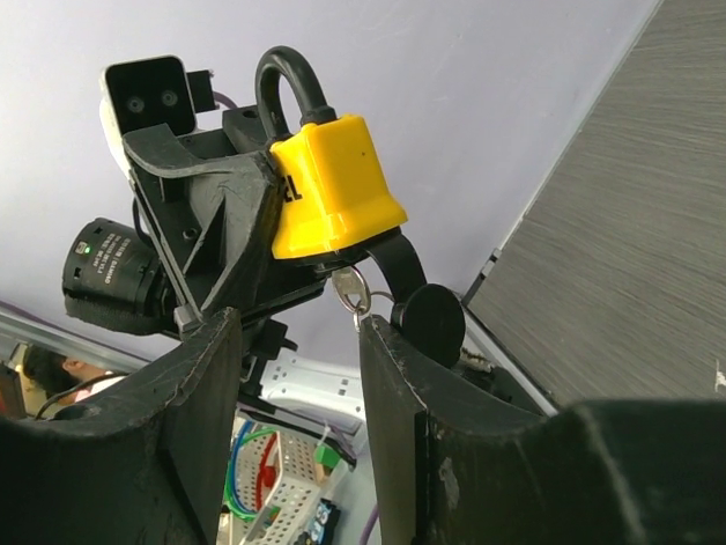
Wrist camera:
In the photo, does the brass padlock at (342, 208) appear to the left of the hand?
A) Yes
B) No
B
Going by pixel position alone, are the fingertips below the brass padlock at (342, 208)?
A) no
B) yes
B
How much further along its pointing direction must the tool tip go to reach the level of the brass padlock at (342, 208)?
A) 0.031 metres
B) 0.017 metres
B
